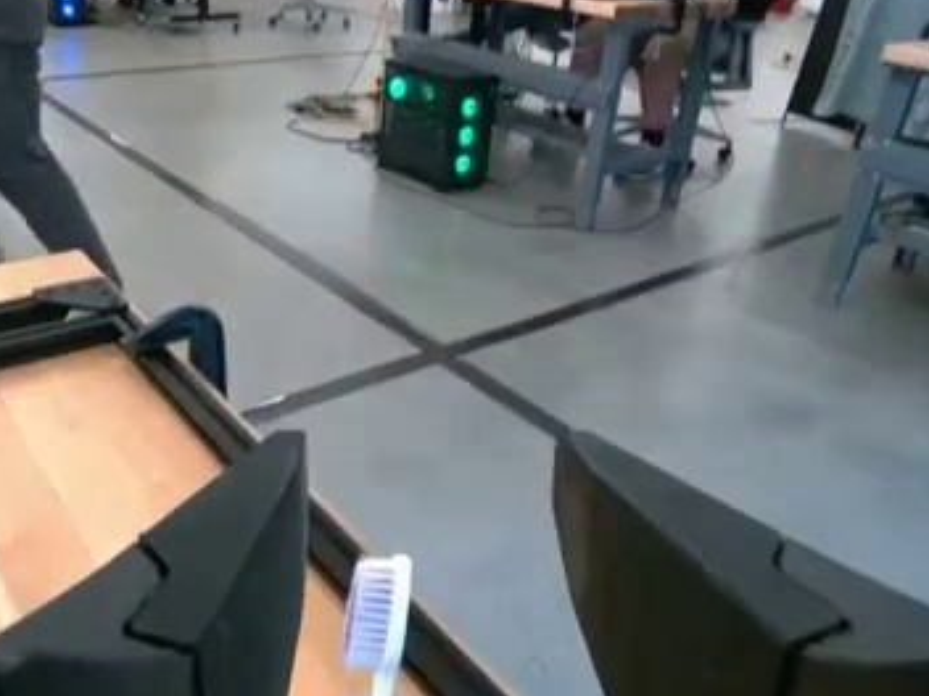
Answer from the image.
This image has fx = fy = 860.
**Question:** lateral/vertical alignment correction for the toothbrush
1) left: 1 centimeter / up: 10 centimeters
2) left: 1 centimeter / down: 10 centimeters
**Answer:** 2

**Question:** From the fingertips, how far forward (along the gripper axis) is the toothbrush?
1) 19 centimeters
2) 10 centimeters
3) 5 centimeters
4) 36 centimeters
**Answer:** 2

